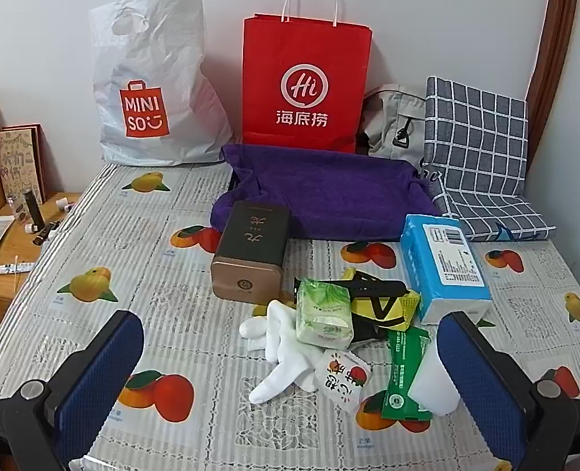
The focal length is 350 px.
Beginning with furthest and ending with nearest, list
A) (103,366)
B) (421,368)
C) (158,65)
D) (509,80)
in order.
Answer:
1. (509,80)
2. (158,65)
3. (421,368)
4. (103,366)

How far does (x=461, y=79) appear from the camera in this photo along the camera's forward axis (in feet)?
2.28

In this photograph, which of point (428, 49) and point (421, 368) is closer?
point (421, 368)

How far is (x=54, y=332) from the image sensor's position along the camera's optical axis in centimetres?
33.7

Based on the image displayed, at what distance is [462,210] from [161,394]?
0.55m

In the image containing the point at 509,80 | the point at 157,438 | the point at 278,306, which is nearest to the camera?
the point at 157,438

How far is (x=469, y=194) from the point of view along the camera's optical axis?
2.046 ft

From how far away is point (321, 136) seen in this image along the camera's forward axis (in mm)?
656

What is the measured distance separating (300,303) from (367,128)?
1.483 ft

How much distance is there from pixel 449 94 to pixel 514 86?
0.31 m

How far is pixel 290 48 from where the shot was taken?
0.55 meters

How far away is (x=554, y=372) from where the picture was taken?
346 millimetres

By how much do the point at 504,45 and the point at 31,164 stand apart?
48.22 inches

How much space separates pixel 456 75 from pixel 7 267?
43.44 inches

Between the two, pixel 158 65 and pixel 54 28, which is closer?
pixel 158 65

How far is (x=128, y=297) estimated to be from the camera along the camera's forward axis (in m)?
0.40

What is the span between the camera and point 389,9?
598 mm

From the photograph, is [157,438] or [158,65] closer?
[157,438]

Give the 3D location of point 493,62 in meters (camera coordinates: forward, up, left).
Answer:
(0.662, 0.406, -0.490)

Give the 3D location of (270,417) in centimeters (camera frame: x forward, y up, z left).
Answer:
(31.2, -17.9, 1.9)

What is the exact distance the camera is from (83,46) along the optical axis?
603mm

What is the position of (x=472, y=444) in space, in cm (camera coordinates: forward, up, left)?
(28.7, -22.5, -19.1)

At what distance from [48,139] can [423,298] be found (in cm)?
92.3
